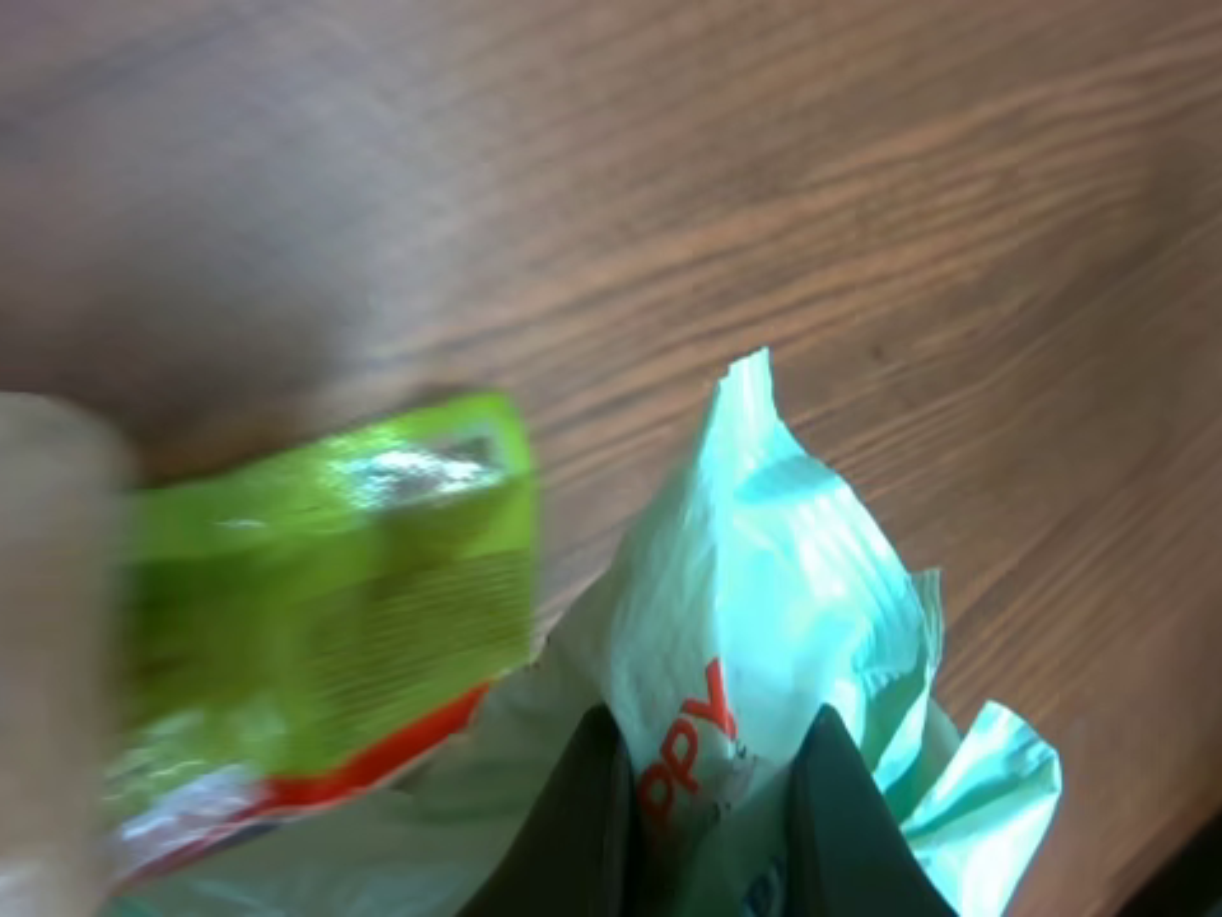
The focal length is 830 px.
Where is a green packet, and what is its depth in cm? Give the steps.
Pixel: (332, 564)
Endpoints: (267, 458), (357, 753)
Span in pixels = sqrt((357 - 267)**2 + (753 - 458)**2) = 308 px
Real span ~ 8.2 cm
Distance = focal length * real span / span in pixels = 830 * 8.2 / 308 = 22.1 cm
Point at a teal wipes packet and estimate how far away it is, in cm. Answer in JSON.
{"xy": [757, 615], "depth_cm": 8.8}
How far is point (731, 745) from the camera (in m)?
0.08
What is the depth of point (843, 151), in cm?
26.7
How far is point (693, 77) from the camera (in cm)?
24.1
